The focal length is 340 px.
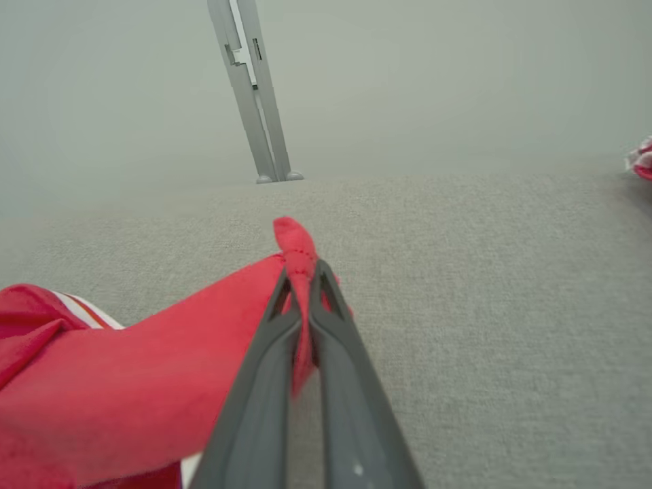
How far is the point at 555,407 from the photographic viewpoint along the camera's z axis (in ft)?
0.537

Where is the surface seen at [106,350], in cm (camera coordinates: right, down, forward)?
(-10.8, 5.2, 15.6)

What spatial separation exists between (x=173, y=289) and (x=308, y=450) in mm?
166

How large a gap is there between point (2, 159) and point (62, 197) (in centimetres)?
16.7

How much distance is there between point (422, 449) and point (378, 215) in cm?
19.5

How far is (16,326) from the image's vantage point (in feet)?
0.566

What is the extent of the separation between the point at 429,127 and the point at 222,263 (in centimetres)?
53.2

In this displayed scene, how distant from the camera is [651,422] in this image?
0.505ft

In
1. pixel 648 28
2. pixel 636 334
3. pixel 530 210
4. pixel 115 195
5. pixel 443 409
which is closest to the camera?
pixel 443 409

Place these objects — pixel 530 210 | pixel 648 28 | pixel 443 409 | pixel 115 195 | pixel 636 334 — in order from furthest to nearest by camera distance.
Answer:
pixel 115 195, pixel 648 28, pixel 530 210, pixel 636 334, pixel 443 409

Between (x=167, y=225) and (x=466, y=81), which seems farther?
(x=466, y=81)

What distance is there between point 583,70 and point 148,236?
2.386 feet

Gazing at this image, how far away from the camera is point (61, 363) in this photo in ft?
0.504

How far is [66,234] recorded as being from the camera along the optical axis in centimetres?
37.5

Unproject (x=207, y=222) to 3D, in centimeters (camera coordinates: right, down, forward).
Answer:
(-12.5, -2.3, 34.5)

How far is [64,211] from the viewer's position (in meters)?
0.440

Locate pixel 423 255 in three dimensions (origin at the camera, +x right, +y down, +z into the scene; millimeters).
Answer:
(71, 8, 256)

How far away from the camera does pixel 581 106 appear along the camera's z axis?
0.623 metres

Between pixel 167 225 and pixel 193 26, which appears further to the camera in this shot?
pixel 193 26

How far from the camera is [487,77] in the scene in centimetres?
60.3

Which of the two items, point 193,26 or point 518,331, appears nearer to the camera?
point 518,331

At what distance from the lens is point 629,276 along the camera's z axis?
220 millimetres

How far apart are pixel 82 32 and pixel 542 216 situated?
801 millimetres
